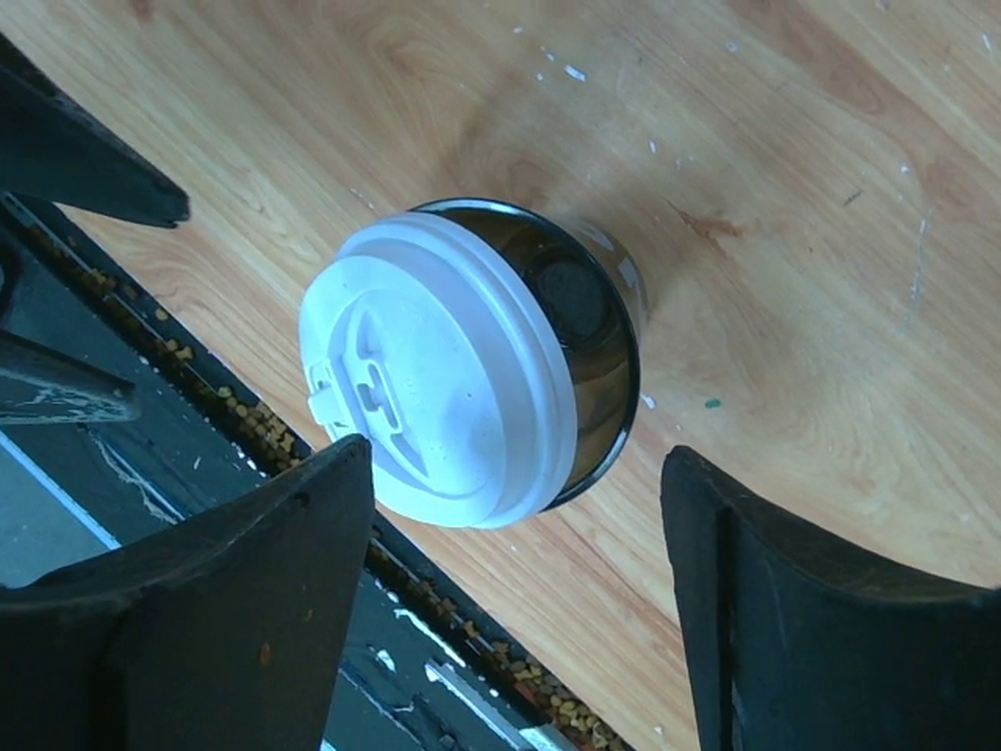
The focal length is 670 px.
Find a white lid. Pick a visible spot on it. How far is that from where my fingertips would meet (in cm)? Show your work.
Where the fingertips would meet: pixel (515, 453), depth ≈ 14.9 cm
White lid: pixel (430, 355), depth ≈ 16.2 cm
Forward = object depth − fingertip depth = 16.2 − 14.9 = 1.3 cm
Right of the fingertips ≈ -2.1 cm
Down from the fingertips ≈ -2.2 cm
Distance = √(forward² + right² + down²) = √(1.3² + (-2.1)² + (-2.2)²) = 3.3 cm
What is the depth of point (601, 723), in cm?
34.3
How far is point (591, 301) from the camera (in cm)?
16.2
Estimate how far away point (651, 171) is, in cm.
24.2
